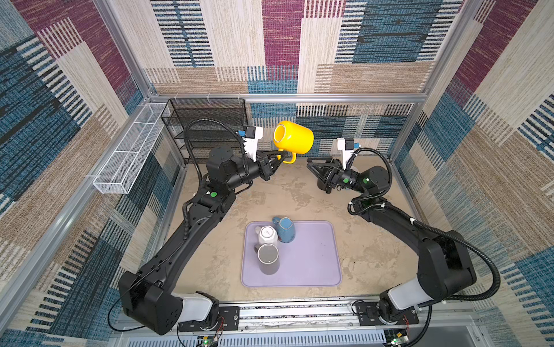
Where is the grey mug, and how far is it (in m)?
(267, 254), 0.780 m
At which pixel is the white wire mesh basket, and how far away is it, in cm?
(118, 175), 71.6 cm
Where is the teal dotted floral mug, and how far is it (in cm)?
(285, 227), 85.3 cm
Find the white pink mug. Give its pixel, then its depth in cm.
(267, 234), 83.2 cm
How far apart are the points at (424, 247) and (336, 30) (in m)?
0.751
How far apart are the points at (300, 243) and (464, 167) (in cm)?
66.5
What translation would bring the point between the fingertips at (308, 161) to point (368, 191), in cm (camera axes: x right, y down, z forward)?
16.8, 8.9, -4.7
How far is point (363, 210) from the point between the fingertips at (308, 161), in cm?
21.8
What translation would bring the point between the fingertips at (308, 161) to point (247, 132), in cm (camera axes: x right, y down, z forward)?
-17.2, -6.6, -11.8
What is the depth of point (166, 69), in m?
0.872
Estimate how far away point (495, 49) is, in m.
0.661
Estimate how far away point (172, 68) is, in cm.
87.1
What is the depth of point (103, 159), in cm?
69.6
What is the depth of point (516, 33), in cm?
60.3
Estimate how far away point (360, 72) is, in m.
0.905
